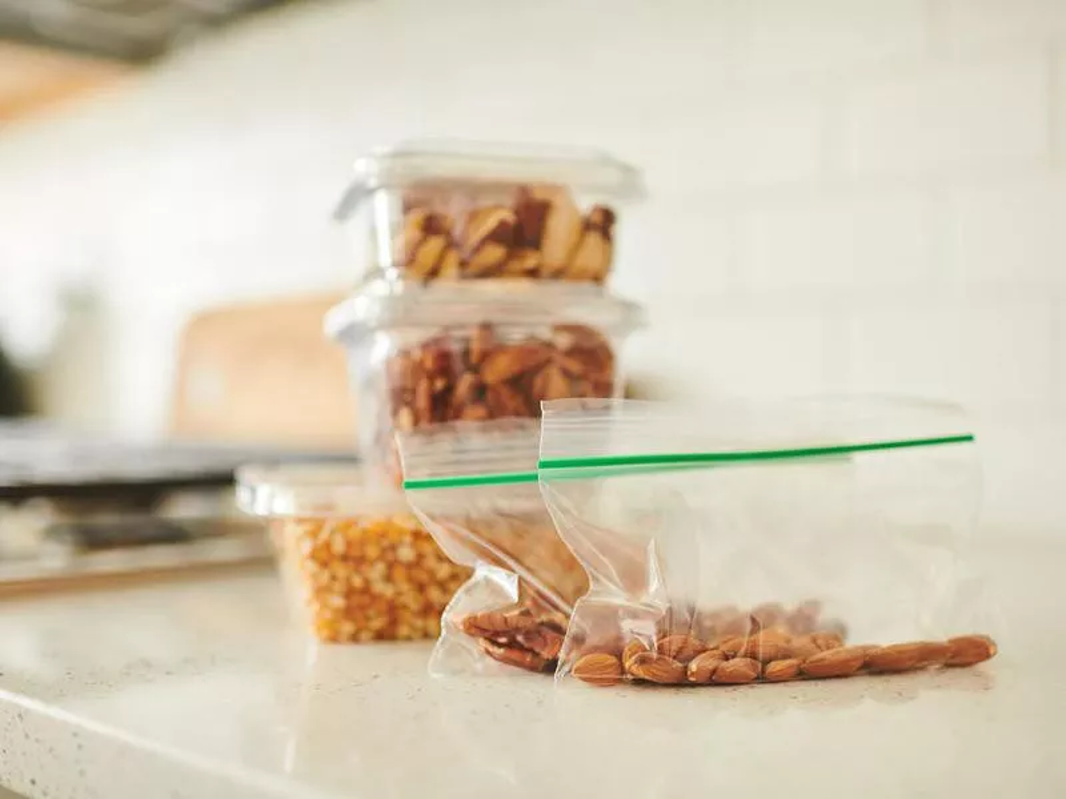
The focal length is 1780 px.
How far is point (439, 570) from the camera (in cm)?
71.9
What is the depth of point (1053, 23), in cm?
94.7
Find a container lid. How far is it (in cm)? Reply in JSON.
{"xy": [480, 306], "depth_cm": 74.5}
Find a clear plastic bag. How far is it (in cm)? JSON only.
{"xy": [766, 539], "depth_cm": 65.2}
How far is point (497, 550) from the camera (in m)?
0.659
